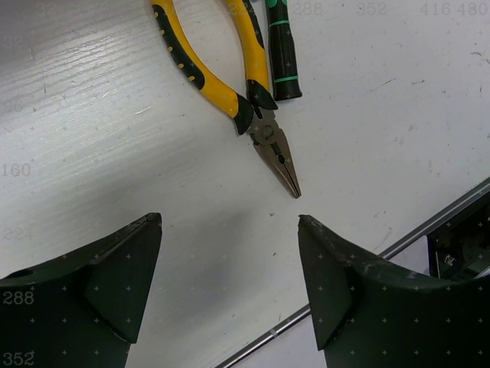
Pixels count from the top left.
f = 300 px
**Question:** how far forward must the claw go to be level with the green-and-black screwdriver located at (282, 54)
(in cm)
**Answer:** 11.0

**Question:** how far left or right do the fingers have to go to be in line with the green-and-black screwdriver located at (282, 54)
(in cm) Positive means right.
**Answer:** 3.3

